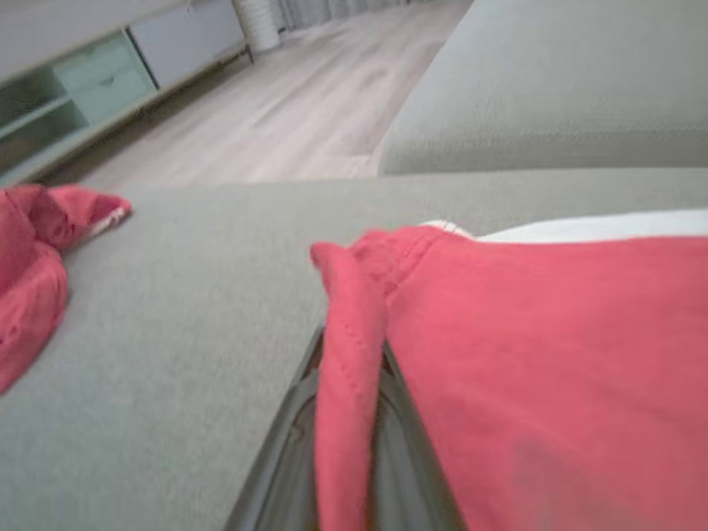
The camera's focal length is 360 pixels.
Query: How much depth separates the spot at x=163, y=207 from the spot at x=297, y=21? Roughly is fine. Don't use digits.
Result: One hundred eighteen inches
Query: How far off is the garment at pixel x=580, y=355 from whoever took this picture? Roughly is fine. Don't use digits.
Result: Five inches
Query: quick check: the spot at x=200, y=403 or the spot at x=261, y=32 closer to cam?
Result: The spot at x=200, y=403
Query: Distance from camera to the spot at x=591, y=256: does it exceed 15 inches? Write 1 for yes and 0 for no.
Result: 0
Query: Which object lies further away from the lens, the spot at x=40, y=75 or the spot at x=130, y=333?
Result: The spot at x=40, y=75
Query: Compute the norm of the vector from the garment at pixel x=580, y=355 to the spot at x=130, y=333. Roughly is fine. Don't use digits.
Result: Ten inches
